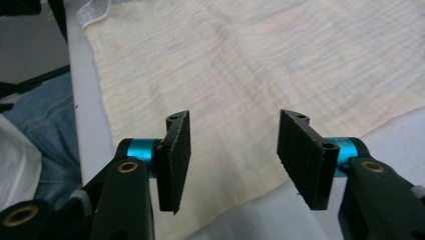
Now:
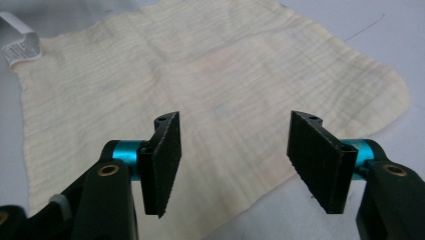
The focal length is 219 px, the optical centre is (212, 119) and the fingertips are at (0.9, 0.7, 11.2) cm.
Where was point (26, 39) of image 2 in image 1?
[93, 0]
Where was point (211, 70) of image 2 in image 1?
[278, 30]
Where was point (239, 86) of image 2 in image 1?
[310, 43]
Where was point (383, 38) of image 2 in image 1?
out of view
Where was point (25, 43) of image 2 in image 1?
[93, 4]
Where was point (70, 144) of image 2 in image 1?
[144, 96]
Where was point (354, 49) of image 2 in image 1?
out of view
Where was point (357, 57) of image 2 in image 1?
out of view
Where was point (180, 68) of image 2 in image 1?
[246, 29]
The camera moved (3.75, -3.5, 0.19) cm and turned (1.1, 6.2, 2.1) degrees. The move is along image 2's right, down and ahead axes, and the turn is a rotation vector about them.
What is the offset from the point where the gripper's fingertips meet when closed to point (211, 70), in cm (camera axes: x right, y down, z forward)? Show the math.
In image 1: (278, 30)
Lens distortion: small
Corrected for the turn = (278, 30) rotated by (-1.1, -6.2, -2.1) degrees = (249, 35)
Parallax in x = 249 - 211 = 38 px
Pixels from centre = 249 - 212 = 37 px
Depth = (focal length × move right - pixels from centre × move ahead) / parallax = (219 × 3.75 - 37 × 0.19) / 38 = (821.25 - 7.03) / 38 = 814.22 / 38 = 21.4 cm
Right of the camera = (x - centre x) × depth / focal length = (211 - 212) × 21.4 / 219 = -0.1 cm
Down from the camera = (y - centre y) × depth / focal length = (70 - 119) × 21.4 / 219 = -4.8 cm
Offset = (right, down, depth) - fingertips = (-0.1, -4.8, 21.4) - (0.9, 0.7, 11.2) = (-1.0, -5.5, 10.2) cm
Between the fingers? no
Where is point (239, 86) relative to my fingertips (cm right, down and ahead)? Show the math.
In image 1: (310, 43)
Lens distortion: small
Corrected for the turn = (310, 43) rotated by (-1.1, -6.2, -2.1) degrees = (280, 48)
Parallax in x = 280 - 239 = 41 px
Pixels from centre = 280 - 212 = 68 px
Depth = (focal length × move right - pixels from centre × move ahead) / parallax = (219 × 3.75 - 68 × 0.19) / 41 = (821.25 - 12.92) / 41 = 808.33 / 41 = 19.7 cm
Right of the camera = (x - centre x) × depth / focal length = (239 - 212) × 19.7 / 219 = 2.4 cm
Down from the camera = (y - centre y) × depth / focal length = (86 - 119) × 19.7 / 219 = -3.0 cm
Offset = (right, down, depth) - fingertips = (2.4, -3.0, 19.7) - (0.9, 0.7, 11.2) = (1.5, -3.7, 8.5) cm
Between the fingers? no
